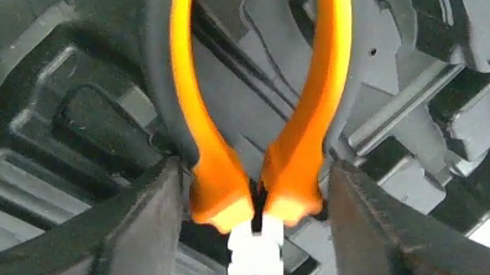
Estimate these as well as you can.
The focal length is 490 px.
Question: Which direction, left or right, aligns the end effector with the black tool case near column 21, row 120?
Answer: Going by the photo, left.

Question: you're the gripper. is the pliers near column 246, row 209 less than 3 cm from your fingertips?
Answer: Yes

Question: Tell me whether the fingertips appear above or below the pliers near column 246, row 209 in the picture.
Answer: The fingertips appear above the pliers near column 246, row 209 in the picture.

